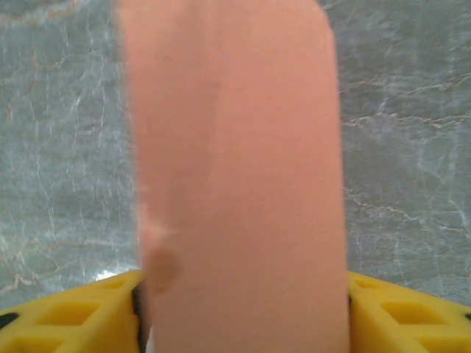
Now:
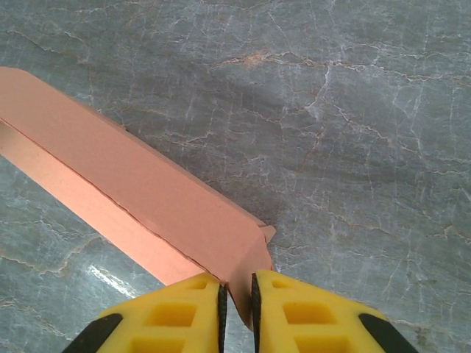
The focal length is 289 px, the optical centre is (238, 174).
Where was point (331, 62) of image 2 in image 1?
hidden
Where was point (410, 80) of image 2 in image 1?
[438, 126]
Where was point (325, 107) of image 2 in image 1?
hidden
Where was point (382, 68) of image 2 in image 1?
[395, 116]
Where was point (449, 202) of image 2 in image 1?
out of view
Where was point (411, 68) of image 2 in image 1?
[436, 107]
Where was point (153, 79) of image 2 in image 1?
[74, 195]
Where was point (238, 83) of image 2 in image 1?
hidden
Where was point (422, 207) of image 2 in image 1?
out of view
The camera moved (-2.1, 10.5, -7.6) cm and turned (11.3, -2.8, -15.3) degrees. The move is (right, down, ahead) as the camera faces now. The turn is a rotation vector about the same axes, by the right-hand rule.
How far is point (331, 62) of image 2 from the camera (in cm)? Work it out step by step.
Same point in image 1: hidden, so can't triangulate
Estimated depth ≈ 23.0 cm
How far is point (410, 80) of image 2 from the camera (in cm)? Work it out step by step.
Same point in image 1: (438, 126)
Lens distortion: small
Without the rotation = (438, 126) rotated by (-11.3, 2.8, 15.3) degrees = (459, 241)
Disparity in y = 241 - 80 = 161 px
Pixels from centre = 241 - 174 = 67 px
Depth = (focal length * move down - pixels from centre * move ahead) / disparity = (289 * 10.5 - 67 * (-7.6)) / 161 = (3034.5 - (-509.2)) / 161 = 3543.7 / 161 = 22.0 cm
